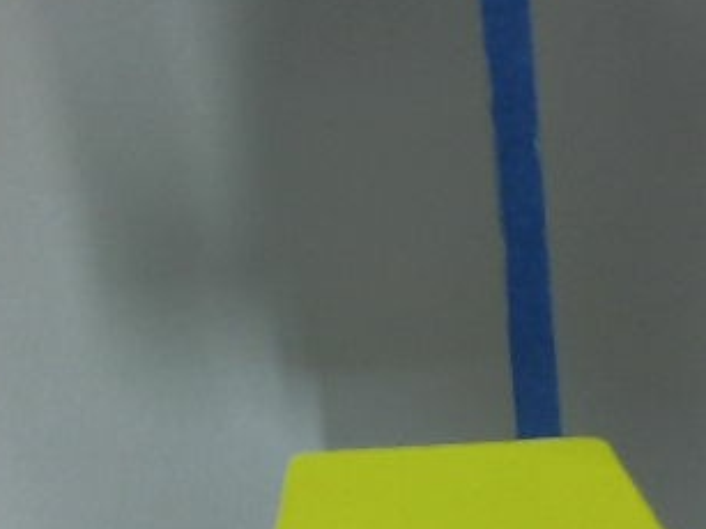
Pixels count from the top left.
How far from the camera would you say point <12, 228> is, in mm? About 230 mm.
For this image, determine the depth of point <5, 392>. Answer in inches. About 9.3 in.
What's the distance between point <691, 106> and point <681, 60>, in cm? About 1.0 cm.
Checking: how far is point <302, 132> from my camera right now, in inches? About 8.8 in.
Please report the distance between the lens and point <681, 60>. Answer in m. About 0.219 m.
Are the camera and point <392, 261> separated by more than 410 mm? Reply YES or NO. NO.
